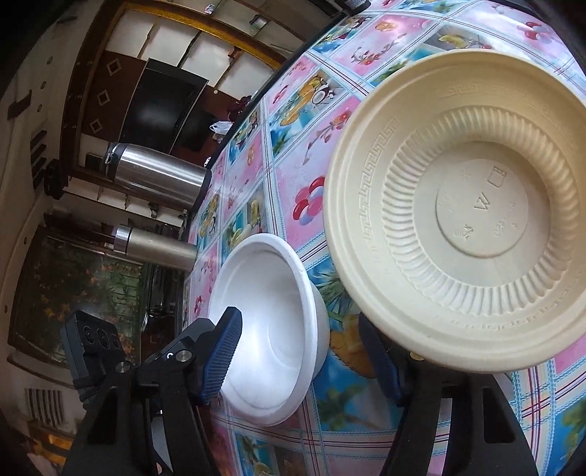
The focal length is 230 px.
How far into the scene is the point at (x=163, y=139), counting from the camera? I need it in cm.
189.7 cm
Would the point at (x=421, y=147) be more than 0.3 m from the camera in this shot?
no
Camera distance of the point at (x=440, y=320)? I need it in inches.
2.7 in
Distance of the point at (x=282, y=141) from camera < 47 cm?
yes
